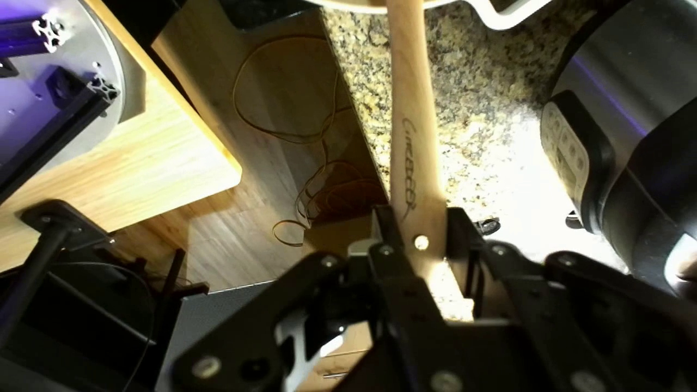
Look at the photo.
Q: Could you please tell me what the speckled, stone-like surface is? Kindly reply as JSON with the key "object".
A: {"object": "countertop"}
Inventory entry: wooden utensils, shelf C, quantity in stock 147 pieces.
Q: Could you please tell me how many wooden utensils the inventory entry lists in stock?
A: The entry lists 147 pieces in stock.
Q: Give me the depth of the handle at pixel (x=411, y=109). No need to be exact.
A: It's roughly 7 inches from the lens.
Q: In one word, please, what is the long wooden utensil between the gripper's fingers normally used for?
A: Cooking
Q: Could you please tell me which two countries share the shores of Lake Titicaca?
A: Peru and Bolivia
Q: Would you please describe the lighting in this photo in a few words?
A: Uneven, with bright glare and dark shadows
